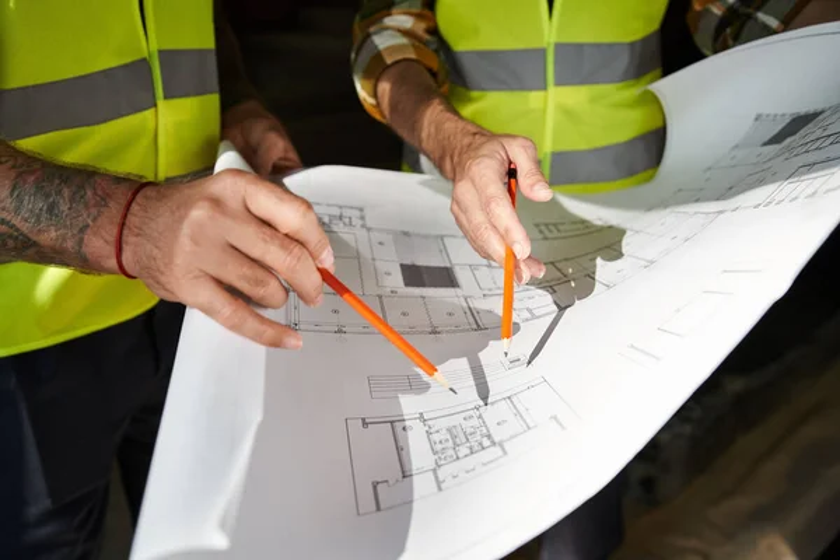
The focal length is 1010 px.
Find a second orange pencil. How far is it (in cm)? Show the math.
Location: (508, 275)
Edge pixels: (506, 357), (513, 164)
Size in pixels = sqrt((513 - 506)^2 + (357 - 164)^2) = 193 px
Actual size ≈ 15.9 cm
Depth = focal length * actual size / size in pixels = 1010 * 15.9 / 193 = 83.2 cm
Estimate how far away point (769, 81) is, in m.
0.99
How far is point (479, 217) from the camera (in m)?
0.87
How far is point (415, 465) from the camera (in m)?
0.74
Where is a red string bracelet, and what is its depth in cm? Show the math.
Location: (122, 227)
Edge pixels: (119, 272), (135, 186)
Size in pixels = sqrt((135 - 119)^2 + (272 - 186)^2) = 87 px
Actual size ≈ 6.5 cm
Depth = focal length * actual size / size in pixels = 1010 * 6.5 / 87 = 75.5 cm
